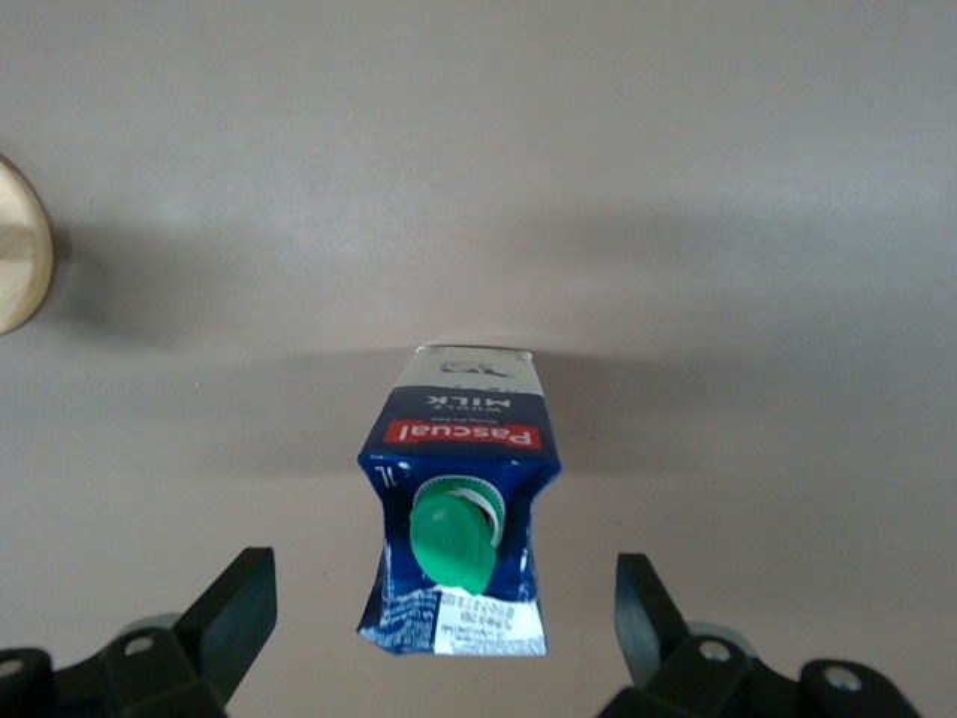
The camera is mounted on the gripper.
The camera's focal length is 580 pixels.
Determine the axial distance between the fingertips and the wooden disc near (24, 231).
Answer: 0.204 m
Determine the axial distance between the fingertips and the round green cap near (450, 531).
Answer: 0.020 m
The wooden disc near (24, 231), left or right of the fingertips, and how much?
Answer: left 0.275 m
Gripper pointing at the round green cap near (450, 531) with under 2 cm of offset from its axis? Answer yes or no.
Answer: yes
